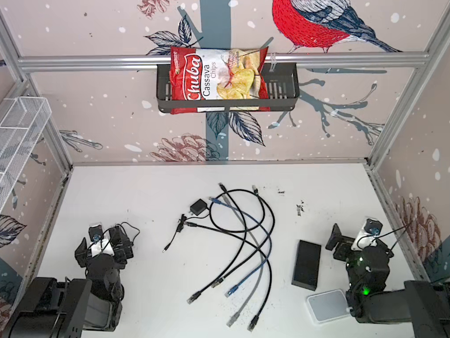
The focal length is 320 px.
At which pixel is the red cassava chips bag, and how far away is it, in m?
(195, 73), 0.908 m
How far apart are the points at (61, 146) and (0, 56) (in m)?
0.373
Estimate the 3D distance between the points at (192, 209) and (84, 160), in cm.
50.9
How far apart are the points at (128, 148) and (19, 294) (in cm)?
61.3
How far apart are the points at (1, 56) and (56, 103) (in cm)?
21.0
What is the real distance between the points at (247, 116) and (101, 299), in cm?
79.3
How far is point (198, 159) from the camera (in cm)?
128.4
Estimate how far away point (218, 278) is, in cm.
93.1
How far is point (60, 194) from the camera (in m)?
1.228
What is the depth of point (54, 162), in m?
1.223
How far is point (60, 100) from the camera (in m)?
1.089
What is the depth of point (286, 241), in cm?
101.1
